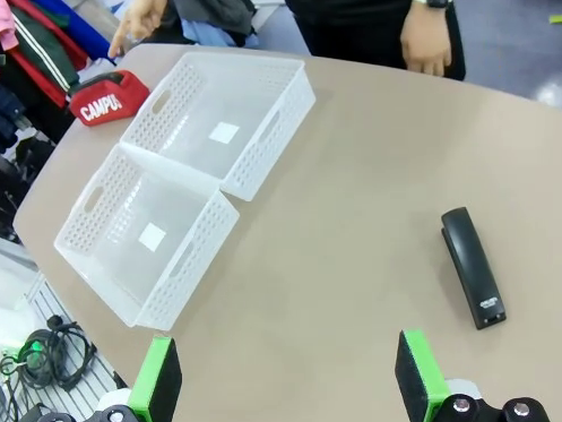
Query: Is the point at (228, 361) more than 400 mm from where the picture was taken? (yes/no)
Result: yes
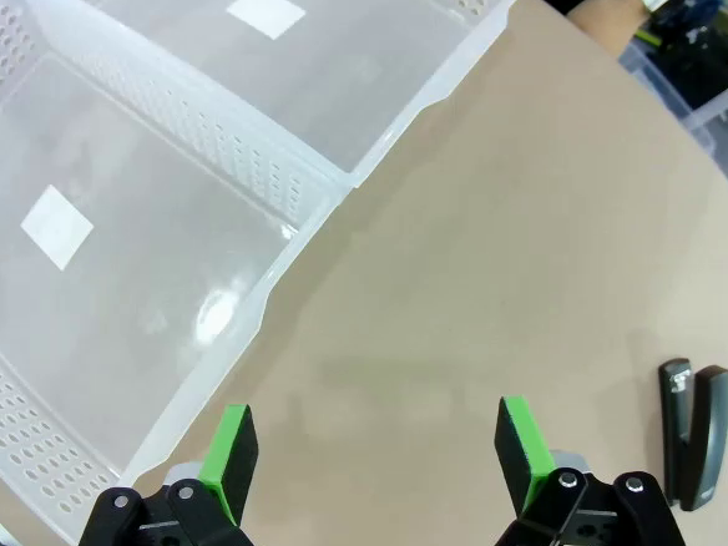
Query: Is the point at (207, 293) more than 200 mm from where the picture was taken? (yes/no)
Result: yes
